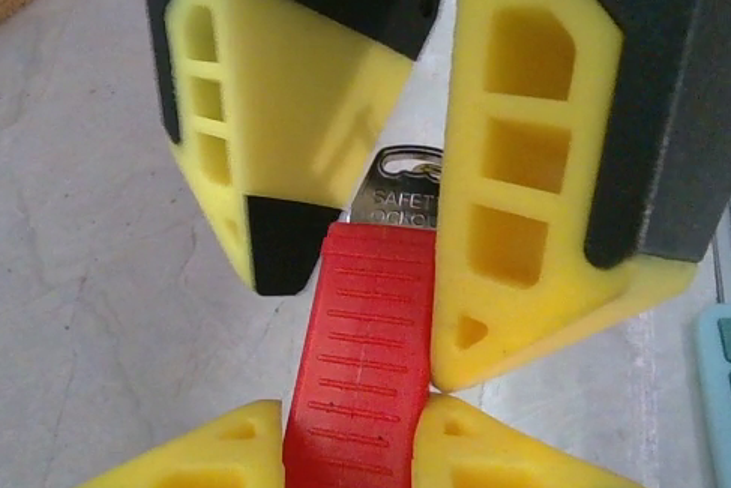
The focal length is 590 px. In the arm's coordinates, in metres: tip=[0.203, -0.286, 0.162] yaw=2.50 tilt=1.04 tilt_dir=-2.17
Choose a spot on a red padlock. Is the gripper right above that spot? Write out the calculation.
Red padlock: pixel (359, 349)
Going straight down, the gripper lands at: (347, 438)
Offset right in the image ~ 0.003 m
Offset up in the image ~ 0.010 m
Image right, in the arm's axes = (cos(yaw), sin(yaw)) = (cos(2.50), sin(2.50)) = (-0.801, 0.598)
Image up, in the arm's axes = (-sin(yaw), cos(yaw)) = (-0.598, -0.801)
Move = offset right * image right + offset up * image up = 0.003 * (-0.801, 0.598) + 0.010 * (-0.598, -0.801) = (-0.008, -0.006) m
Goal = tip + move = (0.203, -0.286) + (-0.008, -0.006) = (0.195, -0.292) m
Length of the move = sqrt((-0.008)**2 + (-0.006)**2) = 0.010 m
Lined up (within 0.02 m)? 0.010 < 0.02, so yes
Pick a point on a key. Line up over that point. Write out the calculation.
Key: pixel (406, 191)
Going straight down, the gripper lands at: (347, 438)
Offset right in the image ~ 0.011 m
Offset up in the image ~ 0.040 m
Image right, in the arm's axes = (cos(yaw), sin(yaw)) = (cos(2.50), sin(2.50)) = (-0.801, 0.598)
Image up, in the arm's axes = (-sin(yaw), cos(yaw)) = (-0.598, -0.801)
Move = offset right * image right + offset up * image up = 0.011 * (-0.801, 0.598) + 0.040 * (-0.598, -0.801) = (-0.033, -0.025) m
Goal = tip + move = (0.203, -0.286) + (-0.033, -0.025) = (0.170, -0.311) m
Length of the move = sqrt((-0.033)**2 + (-0.025)**2) = 0.041 m
Lined up already (within 0.02 m)? 0.041 >= 0.02, so no
